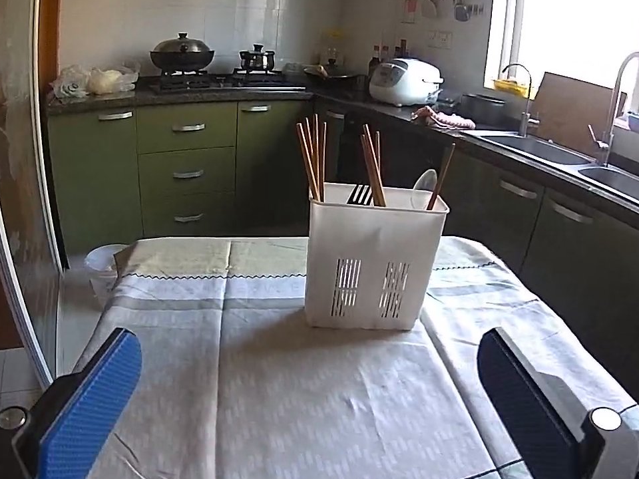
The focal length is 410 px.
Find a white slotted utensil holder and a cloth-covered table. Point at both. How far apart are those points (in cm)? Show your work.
White slotted utensil holder: at (375, 259), depth ≈ 43.0 cm
Cloth-covered table: at (299, 422), depth ≈ 34.1 cm
Offset in the image plane ≈ 16.3 cm
Depth offset = 43.0 - 34.1 = 8.9 cm
Distance = √(offset in the image plane² + depth offset²) = √(16.3² + 8.9²) = 18.6 cm
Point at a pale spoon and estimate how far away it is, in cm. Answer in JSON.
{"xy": [423, 181], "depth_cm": 44.8}
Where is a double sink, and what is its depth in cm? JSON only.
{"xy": [625, 176], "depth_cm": 106.4}
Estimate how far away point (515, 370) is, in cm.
8.7
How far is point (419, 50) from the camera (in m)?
2.017
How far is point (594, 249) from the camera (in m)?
0.852
